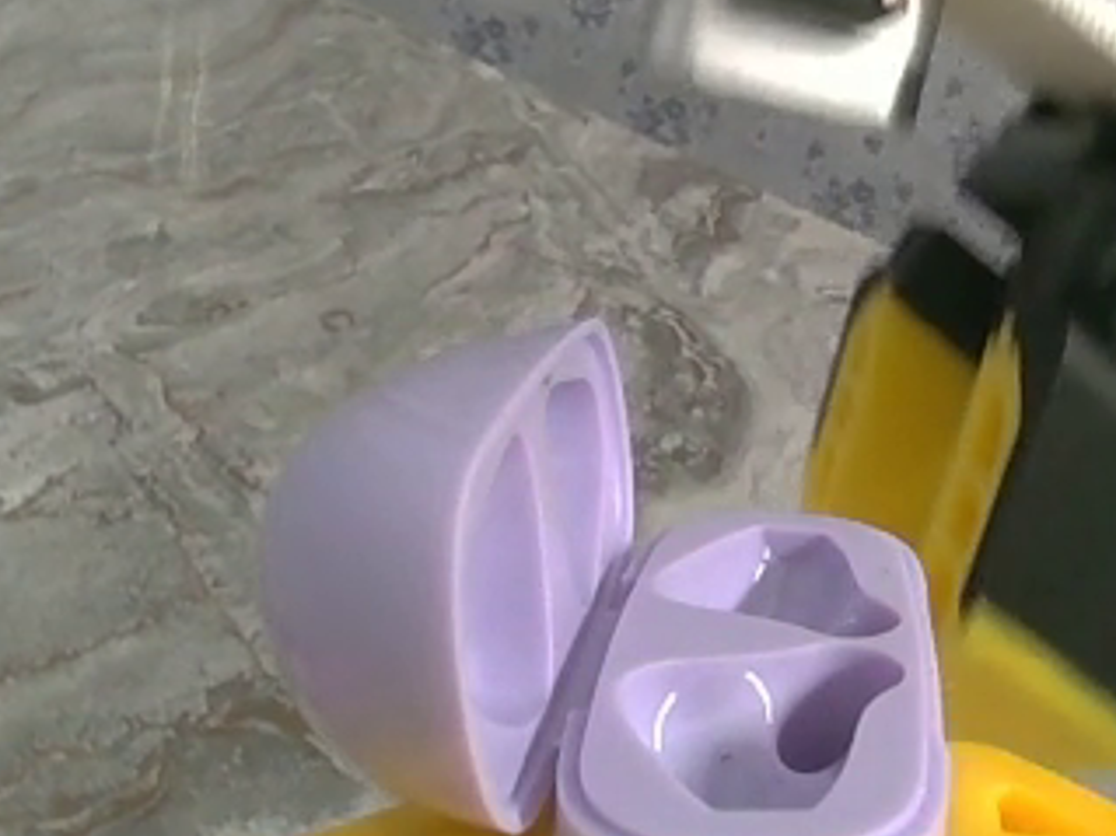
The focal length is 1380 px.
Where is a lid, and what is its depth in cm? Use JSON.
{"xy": [446, 529], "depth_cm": 6.4}
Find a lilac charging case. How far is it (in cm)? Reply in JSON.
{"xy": [718, 690], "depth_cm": 7.2}
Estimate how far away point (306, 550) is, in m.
0.067
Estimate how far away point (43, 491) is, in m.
0.406
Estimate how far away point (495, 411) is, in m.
0.071
